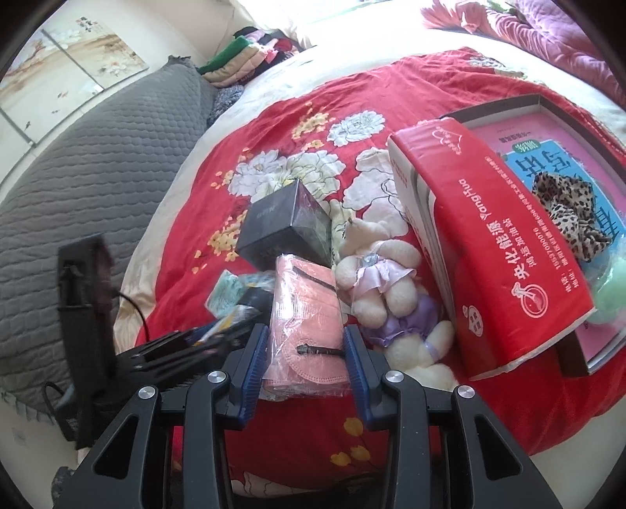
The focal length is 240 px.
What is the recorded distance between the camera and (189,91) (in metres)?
1.055

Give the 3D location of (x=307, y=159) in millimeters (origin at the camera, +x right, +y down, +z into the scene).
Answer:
(-2, -174, 361)

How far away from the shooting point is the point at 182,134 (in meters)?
0.928

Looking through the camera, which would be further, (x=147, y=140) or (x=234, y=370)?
(x=147, y=140)

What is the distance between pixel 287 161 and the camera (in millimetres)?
388

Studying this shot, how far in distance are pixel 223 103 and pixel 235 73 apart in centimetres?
53.1

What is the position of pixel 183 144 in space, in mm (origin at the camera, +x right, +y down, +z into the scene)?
(-588, -581, 920)

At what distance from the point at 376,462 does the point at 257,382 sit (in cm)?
14.8

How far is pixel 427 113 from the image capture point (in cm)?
28.0

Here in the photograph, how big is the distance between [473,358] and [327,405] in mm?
120

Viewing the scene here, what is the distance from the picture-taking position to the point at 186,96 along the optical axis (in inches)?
40.18

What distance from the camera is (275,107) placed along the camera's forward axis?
0.525m

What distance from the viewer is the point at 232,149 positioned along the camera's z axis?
0.542 meters

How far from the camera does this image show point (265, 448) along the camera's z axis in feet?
0.589

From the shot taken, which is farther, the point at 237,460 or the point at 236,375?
the point at 237,460

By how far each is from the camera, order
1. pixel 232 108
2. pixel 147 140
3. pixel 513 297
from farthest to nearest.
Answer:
pixel 232 108 → pixel 147 140 → pixel 513 297

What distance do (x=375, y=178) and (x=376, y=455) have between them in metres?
0.280

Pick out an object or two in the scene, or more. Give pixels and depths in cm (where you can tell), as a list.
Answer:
- red carton (496, 243): 9.1 cm
- plush bear (375, 270): 17.0 cm
- pink wrapped pack (305, 313): 12.1 cm
- open box (501, 125)
